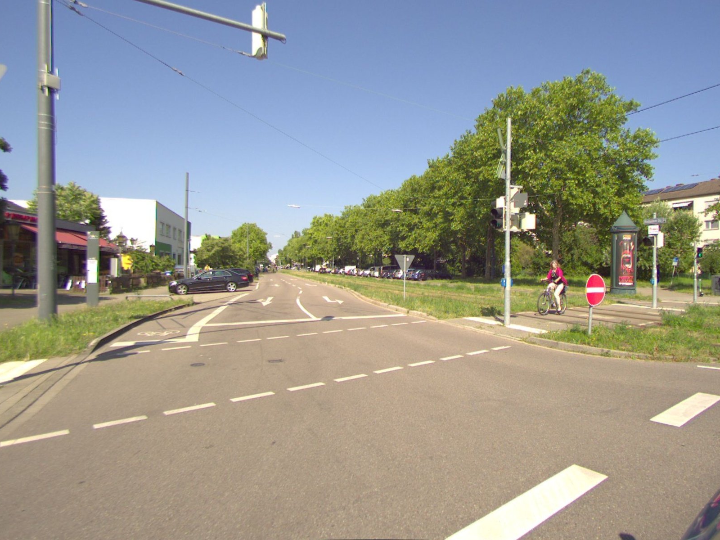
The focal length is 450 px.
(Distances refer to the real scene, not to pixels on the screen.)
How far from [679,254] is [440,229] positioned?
25.6 m

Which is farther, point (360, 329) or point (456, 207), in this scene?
point (456, 207)

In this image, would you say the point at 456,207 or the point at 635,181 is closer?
the point at 635,181

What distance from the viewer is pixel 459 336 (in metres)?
9.32

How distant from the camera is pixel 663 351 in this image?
7.39m

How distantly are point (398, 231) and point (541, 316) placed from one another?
54.9 m

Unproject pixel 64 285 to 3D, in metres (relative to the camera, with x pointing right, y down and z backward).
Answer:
(-18.72, 0.95, -29.17)

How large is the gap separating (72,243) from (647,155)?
124 ft

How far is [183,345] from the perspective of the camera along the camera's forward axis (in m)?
8.58

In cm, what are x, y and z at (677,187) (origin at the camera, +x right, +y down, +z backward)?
(5204, -1297, -7093)

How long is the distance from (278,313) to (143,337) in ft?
16.6

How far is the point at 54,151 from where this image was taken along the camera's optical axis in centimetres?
1016

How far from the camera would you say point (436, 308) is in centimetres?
1397

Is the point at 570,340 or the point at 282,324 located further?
the point at 282,324

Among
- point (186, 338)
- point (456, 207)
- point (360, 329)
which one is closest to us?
point (186, 338)

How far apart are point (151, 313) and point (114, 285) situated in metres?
14.2

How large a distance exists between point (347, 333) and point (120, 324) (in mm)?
5785

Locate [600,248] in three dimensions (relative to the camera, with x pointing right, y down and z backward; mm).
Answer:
(32847, -2880, -59634)

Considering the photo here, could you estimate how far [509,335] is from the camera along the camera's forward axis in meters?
9.38

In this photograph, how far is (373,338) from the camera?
30.5ft

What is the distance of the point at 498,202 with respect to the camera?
456 inches

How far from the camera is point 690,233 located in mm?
47083

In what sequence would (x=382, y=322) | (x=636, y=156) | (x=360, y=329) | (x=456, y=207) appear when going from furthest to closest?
(x=456, y=207)
(x=636, y=156)
(x=382, y=322)
(x=360, y=329)
